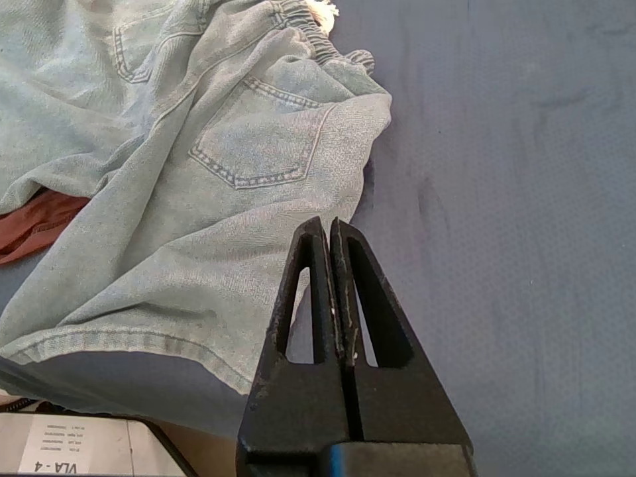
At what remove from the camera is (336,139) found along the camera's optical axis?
0.352 m

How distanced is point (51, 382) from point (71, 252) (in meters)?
0.119

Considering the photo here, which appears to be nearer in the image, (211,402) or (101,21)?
(211,402)

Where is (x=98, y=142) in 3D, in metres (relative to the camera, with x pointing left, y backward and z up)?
(0.207, -0.388, 0.091)

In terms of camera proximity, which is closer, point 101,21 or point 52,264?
point 52,264

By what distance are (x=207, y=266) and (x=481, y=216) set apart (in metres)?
0.234

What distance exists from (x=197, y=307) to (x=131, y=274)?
0.211ft

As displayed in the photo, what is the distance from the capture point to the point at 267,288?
0.311 metres

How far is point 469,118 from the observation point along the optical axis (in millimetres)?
412

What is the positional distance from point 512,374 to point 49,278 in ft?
1.237

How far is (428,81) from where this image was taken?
0.429m

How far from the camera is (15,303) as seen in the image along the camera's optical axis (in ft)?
1.104

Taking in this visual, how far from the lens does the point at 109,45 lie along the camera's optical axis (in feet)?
1.401

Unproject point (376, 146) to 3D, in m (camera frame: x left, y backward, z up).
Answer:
(-0.053, -0.400, 0.085)

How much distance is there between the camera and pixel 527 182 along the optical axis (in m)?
0.386

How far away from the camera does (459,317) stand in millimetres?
343

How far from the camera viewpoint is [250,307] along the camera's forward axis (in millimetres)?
310

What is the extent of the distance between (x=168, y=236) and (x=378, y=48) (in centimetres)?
28.7

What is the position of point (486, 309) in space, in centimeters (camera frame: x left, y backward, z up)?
(-13.2, -34.5, -5.6)

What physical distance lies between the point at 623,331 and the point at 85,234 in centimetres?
43.8
